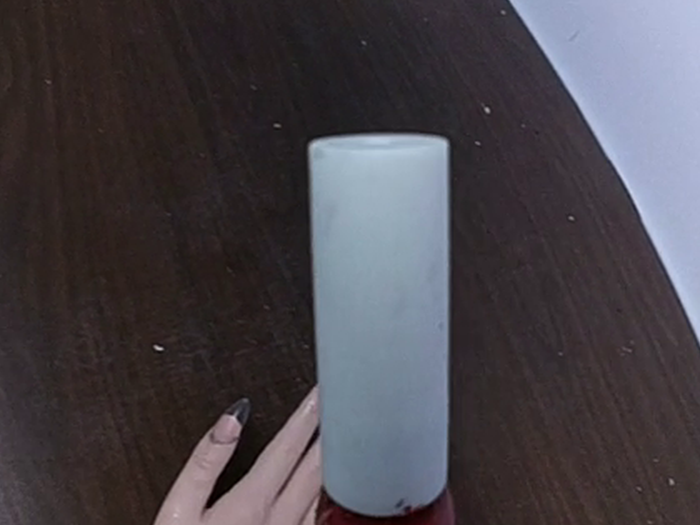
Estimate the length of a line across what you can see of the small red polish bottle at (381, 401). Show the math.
True size ≈ 1.4 cm
Edge pixels: (323, 402), (448, 400)
Size in the image = √((448 − 323)² + (402 − 400)²) = 125 px
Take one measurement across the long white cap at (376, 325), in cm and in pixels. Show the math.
True size ≈ 1.4 cm
Edge pixels: (315, 325), (447, 325)
Size in the image = 447 − 315 = 132 px
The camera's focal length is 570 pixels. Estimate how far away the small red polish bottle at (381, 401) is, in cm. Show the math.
Distance from the camera = focal length × true size ÷ size in the image = 570 × 1.4 ÷ 125 = 6.4 cm
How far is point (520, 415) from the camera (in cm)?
41.0
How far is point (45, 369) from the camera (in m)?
0.27
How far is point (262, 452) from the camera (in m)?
0.31
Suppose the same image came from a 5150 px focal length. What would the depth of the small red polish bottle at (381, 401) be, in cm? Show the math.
Distance from the camera = focal length × true size ÷ size in the image = 5150 × 1.4 ÷ 125 = 57.7 cm
